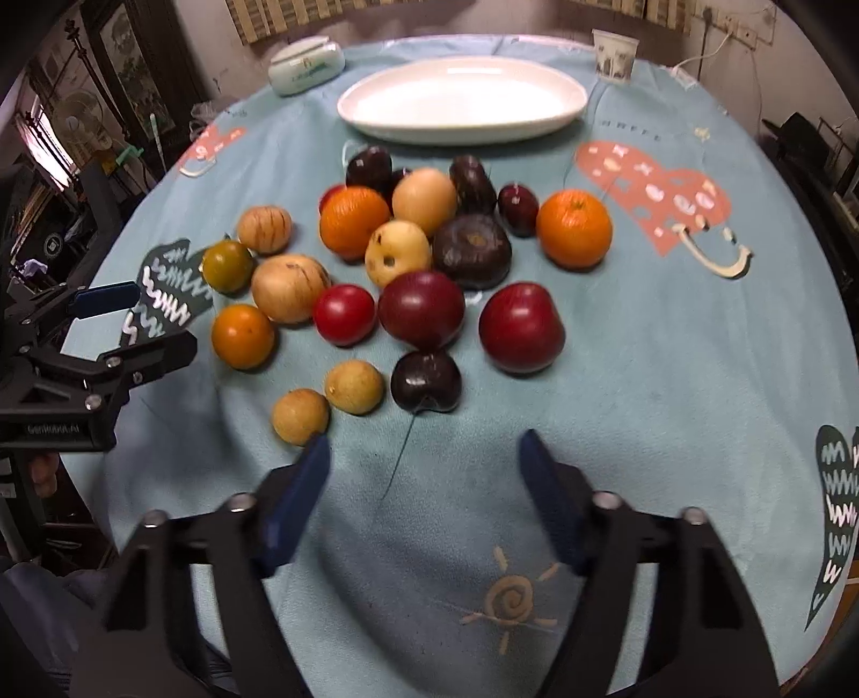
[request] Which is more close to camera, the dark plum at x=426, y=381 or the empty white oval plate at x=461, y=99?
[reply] The dark plum
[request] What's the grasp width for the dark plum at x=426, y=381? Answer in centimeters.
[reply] 3.2 centimeters
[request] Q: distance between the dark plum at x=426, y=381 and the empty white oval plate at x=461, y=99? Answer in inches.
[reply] 12.7 inches
